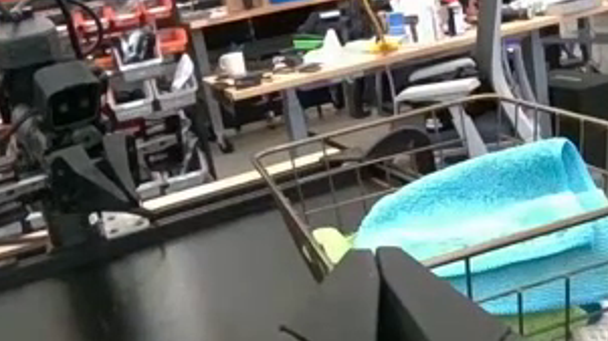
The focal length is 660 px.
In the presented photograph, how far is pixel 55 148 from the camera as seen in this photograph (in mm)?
568

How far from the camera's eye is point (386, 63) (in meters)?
2.24

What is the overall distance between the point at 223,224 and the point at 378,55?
1.63m

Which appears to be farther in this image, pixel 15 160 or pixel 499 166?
pixel 15 160

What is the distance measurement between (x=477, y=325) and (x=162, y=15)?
2356 millimetres

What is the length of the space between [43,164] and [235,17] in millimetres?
3358

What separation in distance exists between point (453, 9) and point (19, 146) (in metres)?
2.08

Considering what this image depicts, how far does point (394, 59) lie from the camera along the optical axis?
2.25 m

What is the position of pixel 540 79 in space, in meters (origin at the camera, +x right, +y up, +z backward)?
(0.944, 0.363, -2.602)

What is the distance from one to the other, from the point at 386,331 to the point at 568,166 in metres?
0.35

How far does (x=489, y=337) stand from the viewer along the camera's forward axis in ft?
0.24

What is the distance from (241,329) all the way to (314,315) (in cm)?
46.4

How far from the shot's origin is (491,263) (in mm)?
320

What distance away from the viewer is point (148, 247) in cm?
75.1

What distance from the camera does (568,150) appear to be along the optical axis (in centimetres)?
40.0

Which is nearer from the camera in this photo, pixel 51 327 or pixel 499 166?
pixel 499 166

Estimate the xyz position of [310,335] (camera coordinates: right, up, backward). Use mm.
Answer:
(1, -18, -72)

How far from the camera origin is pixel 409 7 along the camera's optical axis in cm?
239.4

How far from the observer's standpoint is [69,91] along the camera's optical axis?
1.819 ft

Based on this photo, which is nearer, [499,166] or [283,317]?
[499,166]

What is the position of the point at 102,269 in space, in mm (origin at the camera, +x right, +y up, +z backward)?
(-220, -108, -716)
